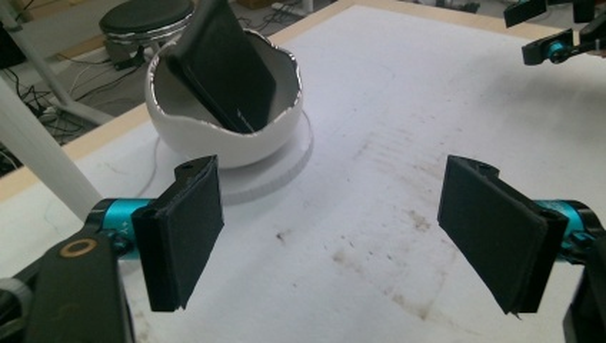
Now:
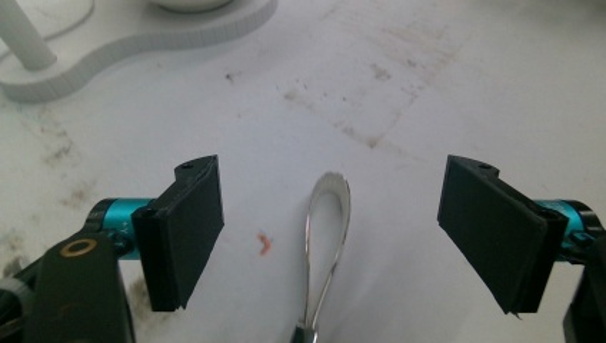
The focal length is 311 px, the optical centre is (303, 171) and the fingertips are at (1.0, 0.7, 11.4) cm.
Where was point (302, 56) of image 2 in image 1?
[343, 205]
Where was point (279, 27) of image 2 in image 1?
[318, 171]
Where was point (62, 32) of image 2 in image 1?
[131, 189]
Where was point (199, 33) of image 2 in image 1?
[249, 191]
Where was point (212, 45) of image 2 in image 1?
[260, 197]
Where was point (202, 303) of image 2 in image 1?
out of view
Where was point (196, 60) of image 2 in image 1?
[248, 217]
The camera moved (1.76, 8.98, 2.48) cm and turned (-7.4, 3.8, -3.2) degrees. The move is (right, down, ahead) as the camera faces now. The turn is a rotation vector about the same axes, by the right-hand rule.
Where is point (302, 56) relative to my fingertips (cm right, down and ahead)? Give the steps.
In image 1: (343, 205)
Lens distortion: small
With the camera's turn undone = (343, 205) rotated by (7.4, -3.8, 3.2) degrees = (321, 166)
Disparity in y = 166 - 56 = 110 px
Pixels from centre = 166 - 171 = -5 px
Depth = (focal length × move down - pixels from centre × move ahead) / disparity = (311 × 8.98 - (-5) × 2.48) / 110 = (2792.78 - (-12.4)) / 110 = 2805.18 / 110 = 25.5 cm
Right of the camera = (x - centre x) × depth / focal length = (302 - 303) × 25.5 / 311 = -0.1 cm
Down from the camera = (y - centre y) × depth / focal length = (56 - 171) × 25.5 / 311 = -9.4 cm
From the fingertips = (right, down, depth) - fingertips = (-0.1, -9.4, 25.5) - (1.0, 0.7, 11.4) = (-1.1, -10.1, 14.1) cm
Between the fingers? no
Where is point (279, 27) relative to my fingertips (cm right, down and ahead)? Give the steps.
In image 1: (318, 171)
Lens distortion: small
With the camera's turn undone = (318, 171) rotated by (7.4, -3.8, 3.2) degrees = (298, 131)
Disparity in y = 131 - 27 = 104 px
Pixels from centre = 131 - 171 = -40 px
Depth = (focal length × move down - pixels from centre × move ahead) / disparity = (311 × 8.98 - (-40) × 2.48) / 104 = (2792.78 - (-99.2)) / 104 = 2891.98 / 104 = 27.8 cm
Right of the camera = (x - centre x) × depth / focal length = (279 - 303) × 27.8 / 311 = -2.1 cm
Down from the camera = (y - centre y) × depth / focal length = (27 - 171) × 27.8 / 311 = -12.9 cm
From the fingertips = (right, down, depth) - fingertips = (-2.1, -12.9, 27.8) - (1.0, 0.7, 11.4) = (-3.1, -13.6, 16.4) cm
Between the fingers? no
